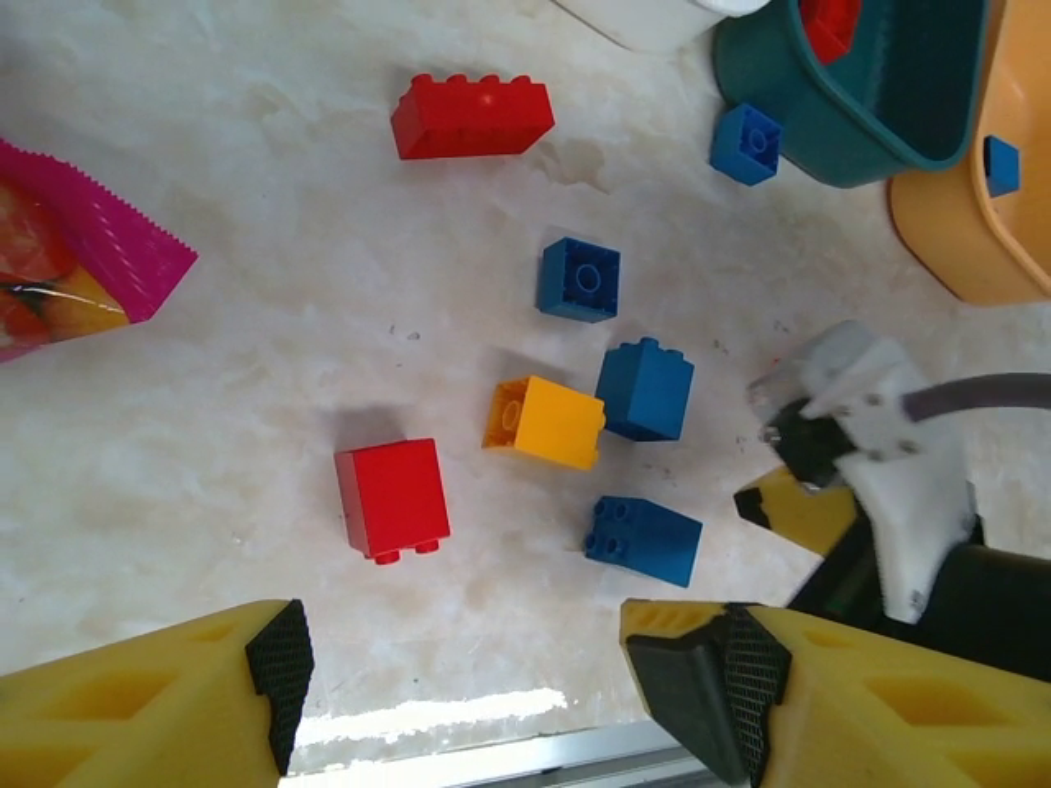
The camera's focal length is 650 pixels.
the small blue brick at <636, 534> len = 4.9 centimetres.
physical length of the red lego at <447, 119> = 6.9 centimetres.
camera depth of the red lego at <447, 119> = 26.1 centimetres.
width (the small blue brick at <636, 534>) = 3.1 centimetres.
depth of the small blue brick at <636, 534> = 28.6 centimetres.
